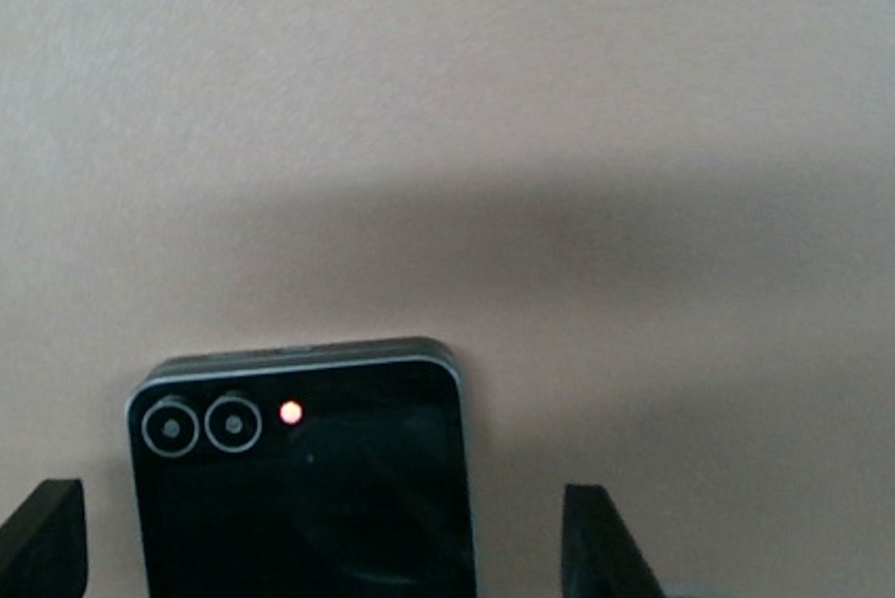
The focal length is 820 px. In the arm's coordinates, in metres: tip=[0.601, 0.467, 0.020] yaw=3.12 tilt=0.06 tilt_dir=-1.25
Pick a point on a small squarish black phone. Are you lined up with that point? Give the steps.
Small squarish black phone: at (300, 533)
Going straight down, the gripper lands at: (335, 481)
Gap right in the picture ≈ -0.009 m
Gap up in the picture ≈ -0.012 m
Picture right, in the arm's axes = (cos(yaw), sin(yaw)) = (cos(3.12), sin(3.12)) = (-1.000, 0.022)
Picture up, in the arm's axes = (-sin(yaw), cos(yaw)) = (-0.022, -1.000)
Move = gap right × picture right + gap up × picture up = -0.009 × (-1.000, 0.022) + (-0.012) × (-0.022, -1.000) = (0.009, 0.012) m
Goal = tip + move = (0.601, 0.467) + (0.009, 0.012) = (0.610, 0.479) m
Distance to move = √(0.009² + 0.012²) = 0.015 m
Lined up (within 0.02 m)? 0.015 < 0.02, so yes
